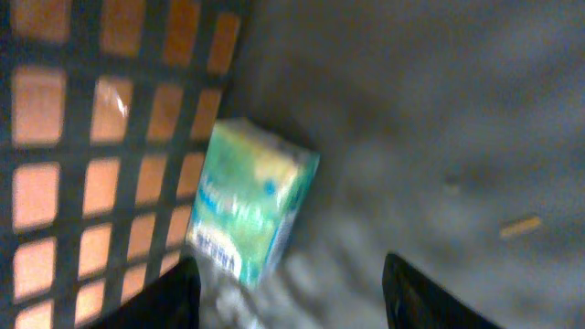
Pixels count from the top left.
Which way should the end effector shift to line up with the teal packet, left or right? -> left
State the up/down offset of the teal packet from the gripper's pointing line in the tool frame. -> 14 millimetres up
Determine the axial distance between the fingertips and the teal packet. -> around 43 millimetres
